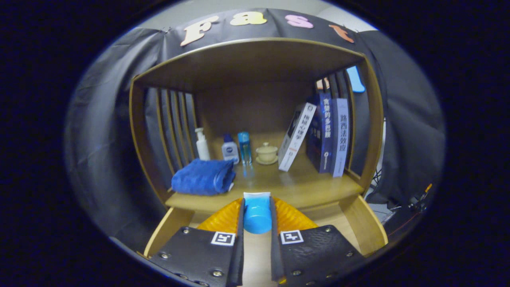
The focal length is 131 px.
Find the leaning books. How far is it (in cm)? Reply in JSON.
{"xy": [319, 133], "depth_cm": 35.1}
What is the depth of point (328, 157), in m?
0.341
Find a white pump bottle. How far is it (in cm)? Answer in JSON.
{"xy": [202, 144], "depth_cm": 45.7}
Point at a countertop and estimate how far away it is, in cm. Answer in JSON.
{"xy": [302, 185], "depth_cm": 31.8}
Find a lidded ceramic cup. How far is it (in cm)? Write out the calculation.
Pixel: (266, 153)
Endpoints: (256, 153), (277, 153)
Size in the image = 277 - 256 = 21 px
Real size ~ 7.2 cm
Distance = focal length * real size / size in the image = 131 * 7.2 / 21 = 44.9 cm
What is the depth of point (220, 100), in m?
0.496
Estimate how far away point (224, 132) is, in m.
0.538
